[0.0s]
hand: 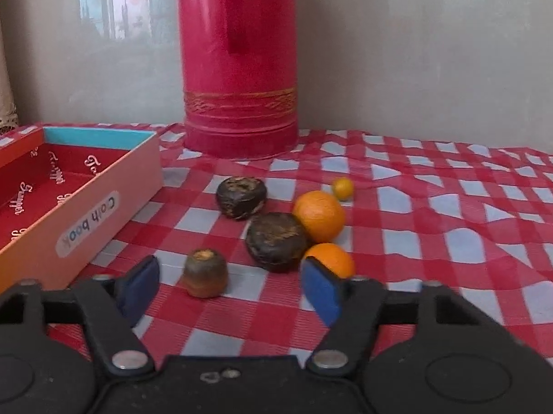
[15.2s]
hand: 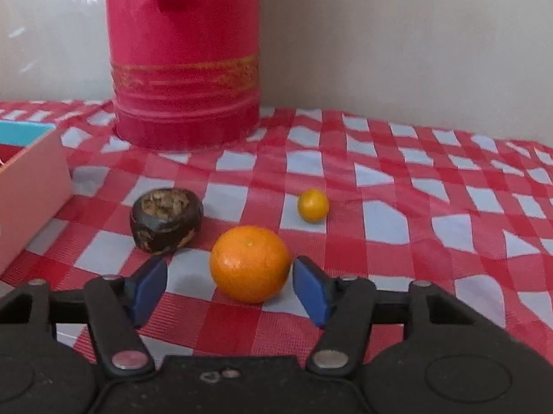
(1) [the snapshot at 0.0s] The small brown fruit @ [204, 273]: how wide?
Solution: Probably around 2.8 cm.
